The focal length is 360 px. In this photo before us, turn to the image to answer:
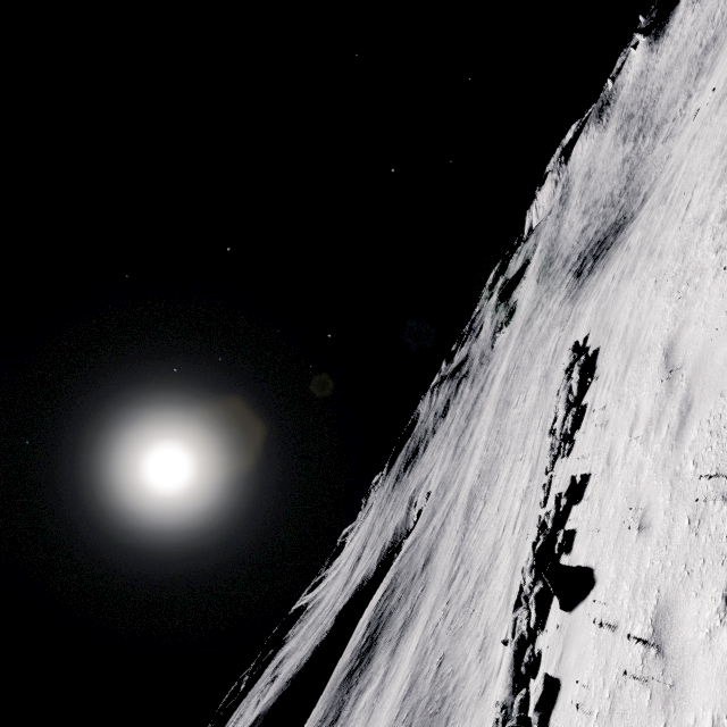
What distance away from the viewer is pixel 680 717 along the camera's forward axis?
239cm

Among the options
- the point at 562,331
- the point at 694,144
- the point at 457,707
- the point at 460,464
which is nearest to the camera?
the point at 694,144

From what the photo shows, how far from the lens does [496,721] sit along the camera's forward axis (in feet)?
24.8

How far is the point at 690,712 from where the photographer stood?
232cm

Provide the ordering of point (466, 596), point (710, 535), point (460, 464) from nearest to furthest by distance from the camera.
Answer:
point (710, 535), point (466, 596), point (460, 464)

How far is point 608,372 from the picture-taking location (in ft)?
31.3

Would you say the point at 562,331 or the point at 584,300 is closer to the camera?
the point at 584,300

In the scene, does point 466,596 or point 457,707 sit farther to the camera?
point 466,596

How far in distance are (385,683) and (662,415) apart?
46.3 metres

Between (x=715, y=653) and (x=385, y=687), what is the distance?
46082 mm

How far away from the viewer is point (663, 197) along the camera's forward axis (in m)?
13.6

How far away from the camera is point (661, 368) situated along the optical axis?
215 inches

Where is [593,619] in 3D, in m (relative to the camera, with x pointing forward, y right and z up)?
(4.60, 2.91, -3.24)

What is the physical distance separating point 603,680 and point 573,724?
91cm

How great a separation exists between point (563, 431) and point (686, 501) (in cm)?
952

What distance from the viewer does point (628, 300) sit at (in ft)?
34.5

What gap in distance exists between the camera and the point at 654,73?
222 ft

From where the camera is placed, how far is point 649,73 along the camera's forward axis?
7294 centimetres

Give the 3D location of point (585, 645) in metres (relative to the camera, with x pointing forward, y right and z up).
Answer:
(4.55, 2.78, -3.54)

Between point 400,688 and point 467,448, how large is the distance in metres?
50.9

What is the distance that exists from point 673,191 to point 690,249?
7.44m

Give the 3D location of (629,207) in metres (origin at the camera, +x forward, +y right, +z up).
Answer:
(39.03, 28.60, 16.77)

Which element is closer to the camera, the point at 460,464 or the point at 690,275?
the point at 690,275
